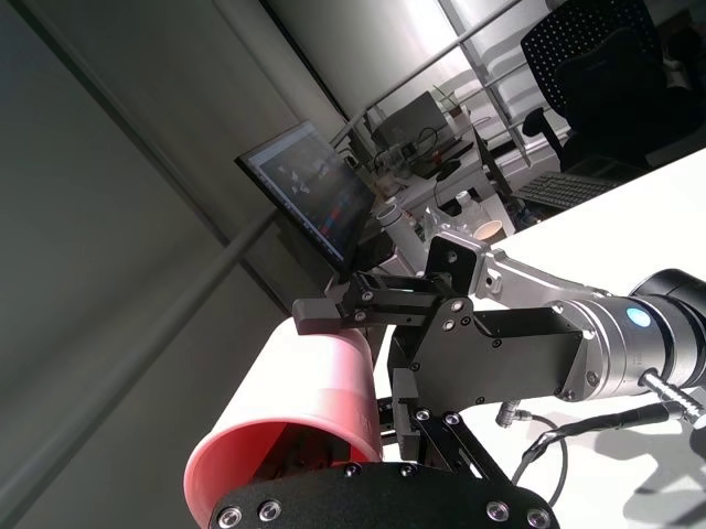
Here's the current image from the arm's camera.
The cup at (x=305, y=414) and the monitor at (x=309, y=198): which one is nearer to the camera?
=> The cup
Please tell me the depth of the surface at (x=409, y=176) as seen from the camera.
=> Around 179.9 cm
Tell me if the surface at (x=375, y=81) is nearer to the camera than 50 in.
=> No
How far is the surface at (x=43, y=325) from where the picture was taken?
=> Around 83.0 cm
